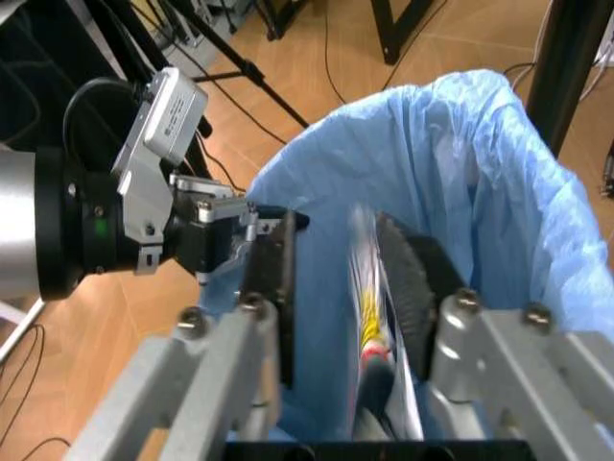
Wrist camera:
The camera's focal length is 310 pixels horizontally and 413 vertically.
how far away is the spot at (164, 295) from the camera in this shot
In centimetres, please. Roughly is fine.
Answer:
147
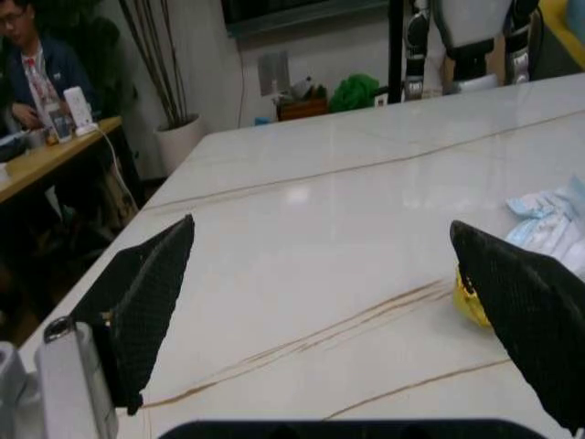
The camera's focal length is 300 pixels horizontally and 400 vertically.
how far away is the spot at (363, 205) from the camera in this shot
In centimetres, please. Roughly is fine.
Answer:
50
